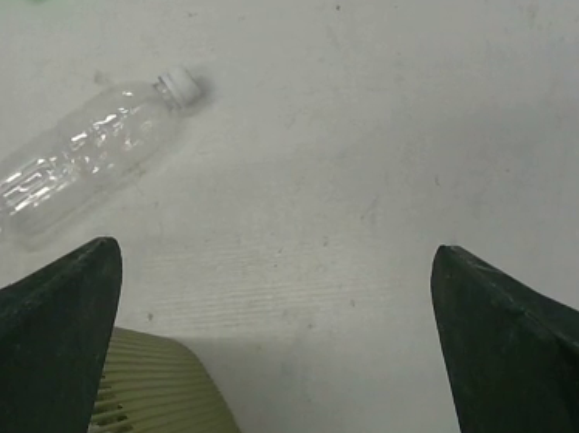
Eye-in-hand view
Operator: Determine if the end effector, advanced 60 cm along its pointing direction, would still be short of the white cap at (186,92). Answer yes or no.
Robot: no
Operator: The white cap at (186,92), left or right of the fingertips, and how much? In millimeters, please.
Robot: 81 mm left
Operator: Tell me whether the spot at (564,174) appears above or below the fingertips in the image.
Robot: above
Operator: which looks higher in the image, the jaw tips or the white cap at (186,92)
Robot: the white cap at (186,92)
